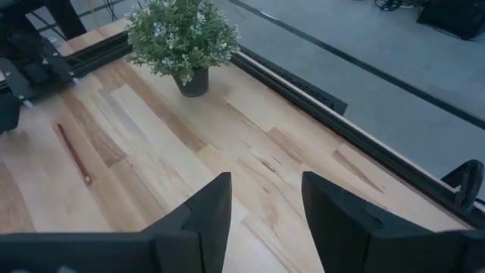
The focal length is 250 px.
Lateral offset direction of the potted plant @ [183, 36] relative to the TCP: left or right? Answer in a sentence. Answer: To reach the potted plant @ [183, 36], the hand has to go left.
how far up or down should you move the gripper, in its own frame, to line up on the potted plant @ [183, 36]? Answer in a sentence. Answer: The gripper's vertical error to the potted plant @ [183, 36], expressed in its own frame, is 2.7in up.
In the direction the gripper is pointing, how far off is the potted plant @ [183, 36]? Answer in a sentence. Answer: Along where the gripper points, the separation between its tips and the potted plant @ [183, 36] is 13.0in.
